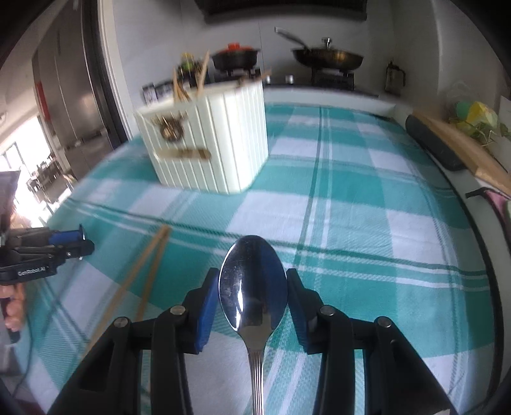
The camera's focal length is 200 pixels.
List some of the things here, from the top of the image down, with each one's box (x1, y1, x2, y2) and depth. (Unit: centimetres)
- black pot: [212, 43, 258, 72], 63.6 cm
- gas stove: [214, 67, 261, 82], 73.9 cm
- wooden chopstick: [173, 68, 181, 102], 26.9 cm
- gas stove: [311, 69, 355, 91], 59.2 cm
- white utensil box: [135, 82, 268, 194], 20.4 cm
- wooden chopstick: [134, 227, 172, 321], 16.2 cm

